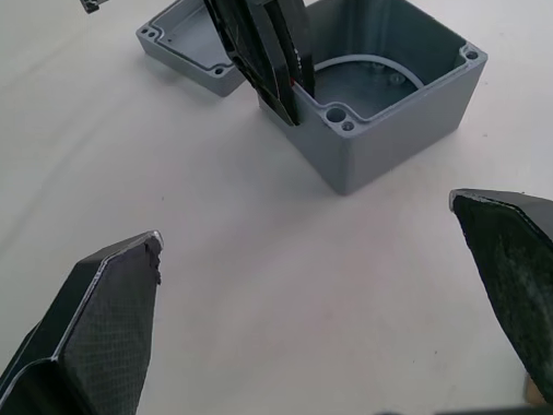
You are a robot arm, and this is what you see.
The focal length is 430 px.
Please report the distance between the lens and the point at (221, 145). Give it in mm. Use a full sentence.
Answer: The camera sees the point at (221, 145) at a depth of 231 mm.
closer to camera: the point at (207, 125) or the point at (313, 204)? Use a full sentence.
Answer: For the point at (207, 125) versus the point at (313, 204), closer to the camera is the point at (313, 204).
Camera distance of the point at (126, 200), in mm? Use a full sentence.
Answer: In this image, the depth of the point at (126, 200) is roughly 219 mm.
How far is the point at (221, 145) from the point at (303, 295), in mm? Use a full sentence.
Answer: The 3D distance between the point at (221, 145) and the point at (303, 295) comes to 96 mm.
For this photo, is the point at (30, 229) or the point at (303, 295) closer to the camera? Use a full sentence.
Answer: Between the point at (30, 229) and the point at (303, 295), the one more in the foreground is the point at (303, 295).
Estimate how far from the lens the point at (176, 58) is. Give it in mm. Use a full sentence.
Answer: The depth of the point at (176, 58) is 257 mm.
